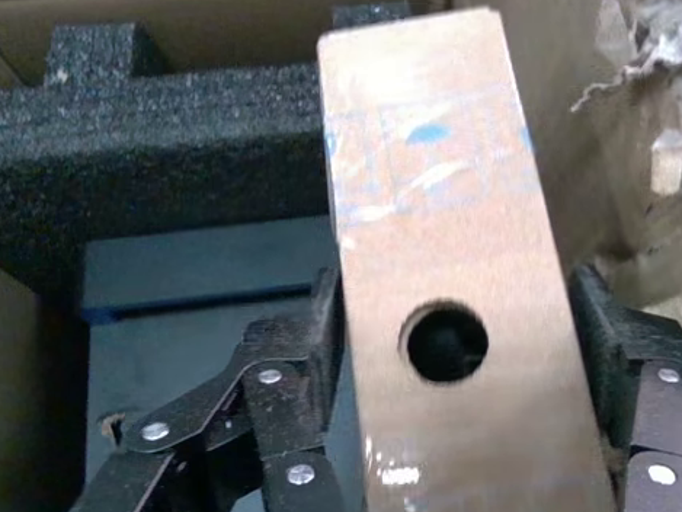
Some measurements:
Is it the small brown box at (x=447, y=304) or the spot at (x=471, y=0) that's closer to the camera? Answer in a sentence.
Of the small brown box at (x=447, y=304) and the spot at (x=471, y=0), the camera is closer to the small brown box at (x=447, y=304).

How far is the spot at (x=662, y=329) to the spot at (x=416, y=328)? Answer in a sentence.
The Euclidean distance from the spot at (x=662, y=329) to the spot at (x=416, y=328) measures 5.2 cm.

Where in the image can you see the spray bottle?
This image doesn't seem to have a spray bottle in it.

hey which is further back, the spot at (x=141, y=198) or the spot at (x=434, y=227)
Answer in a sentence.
Comparing the spot at (x=141, y=198) with the spot at (x=434, y=227), the object at greater depth is the spot at (x=141, y=198).

